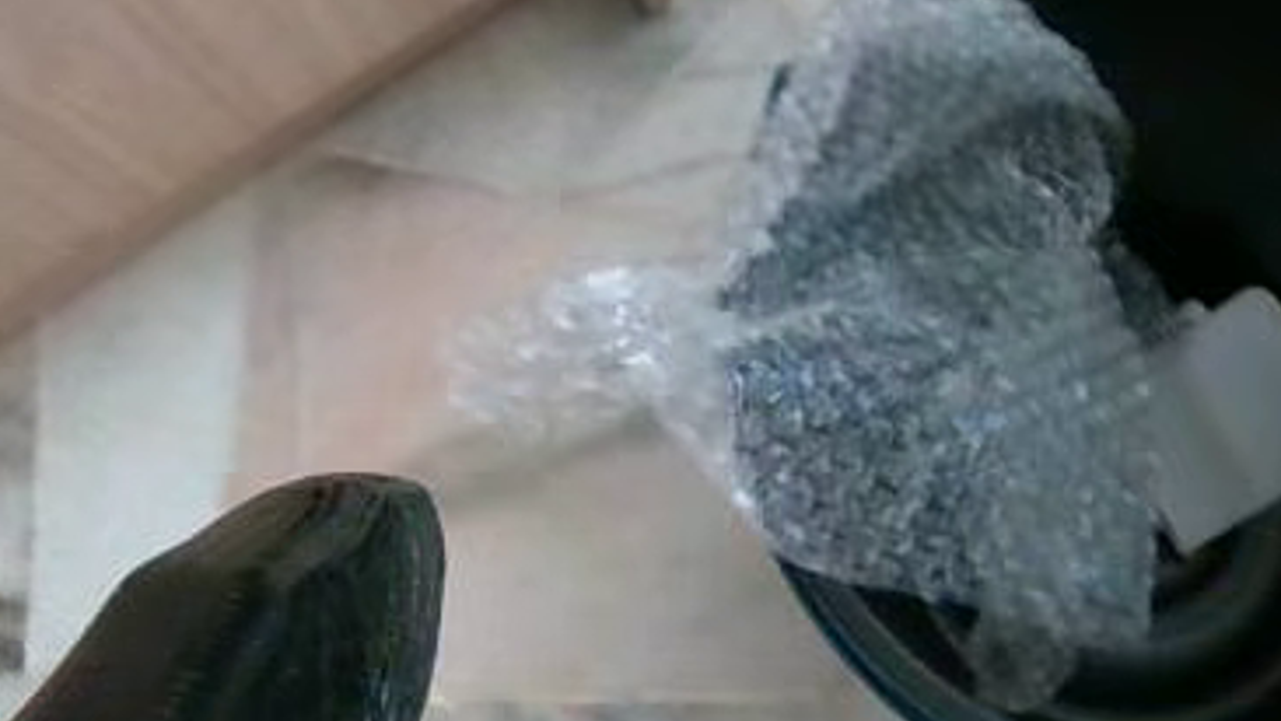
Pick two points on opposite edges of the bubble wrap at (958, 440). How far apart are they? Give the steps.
Real span ≈ 18.8 cm
Edge pixels: (743, 199), (1132, 635)
Span in the image = √((1132 − 743)² + (635 − 199)²) = 584 px
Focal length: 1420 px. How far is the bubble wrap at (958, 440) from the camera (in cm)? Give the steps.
Depth = focal length × real span ÷ span in the image = 1420 × 18.8 ÷ 584 = 45.7 cm
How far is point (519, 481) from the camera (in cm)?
72.0
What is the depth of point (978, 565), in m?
0.431
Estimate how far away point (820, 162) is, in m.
0.431
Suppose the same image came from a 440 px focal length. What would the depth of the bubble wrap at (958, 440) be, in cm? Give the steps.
Depth = focal length × real span ÷ span in the image = 440 × 18.8 ÷ 584 = 14.2 cm
